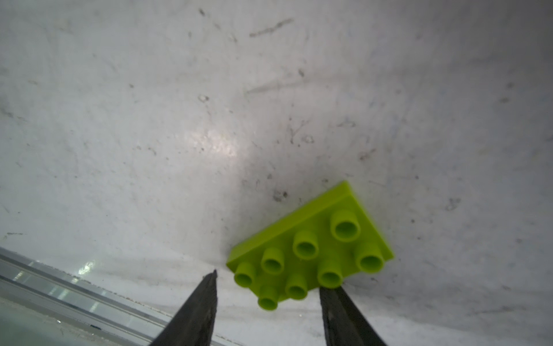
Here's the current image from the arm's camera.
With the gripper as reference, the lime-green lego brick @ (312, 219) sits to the right.
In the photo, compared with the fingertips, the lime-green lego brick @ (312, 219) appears higher.
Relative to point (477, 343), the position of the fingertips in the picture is higher.
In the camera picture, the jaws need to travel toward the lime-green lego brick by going up.
